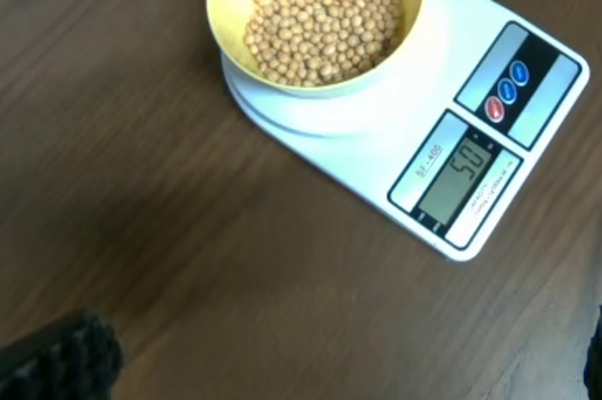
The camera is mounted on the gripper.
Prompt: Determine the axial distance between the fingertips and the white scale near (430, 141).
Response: 22.0 centimetres.

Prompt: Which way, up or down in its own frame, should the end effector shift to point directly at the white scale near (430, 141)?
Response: Down.

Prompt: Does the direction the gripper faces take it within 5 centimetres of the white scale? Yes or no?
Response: No.

